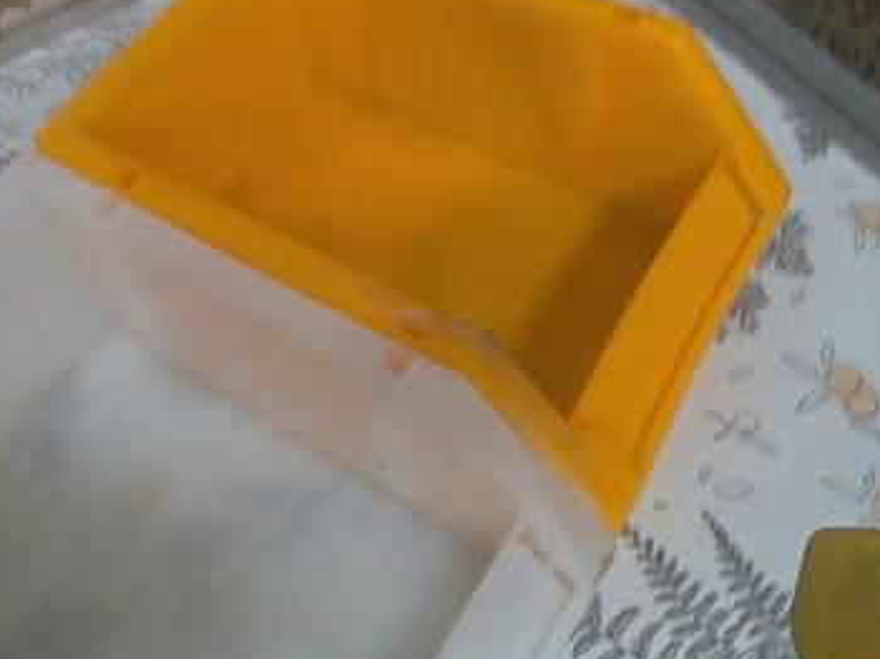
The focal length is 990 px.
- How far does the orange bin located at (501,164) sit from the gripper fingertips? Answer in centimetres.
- 26.5 cm
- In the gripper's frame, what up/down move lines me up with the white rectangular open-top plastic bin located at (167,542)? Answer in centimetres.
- Down 13.6 cm
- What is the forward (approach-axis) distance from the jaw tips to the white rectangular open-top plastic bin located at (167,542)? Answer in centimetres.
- 14.7 cm
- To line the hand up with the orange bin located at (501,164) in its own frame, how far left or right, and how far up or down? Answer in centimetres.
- Right 7.1 cm; down 6.0 cm
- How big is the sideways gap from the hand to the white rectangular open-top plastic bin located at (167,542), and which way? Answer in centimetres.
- Left 3.8 cm
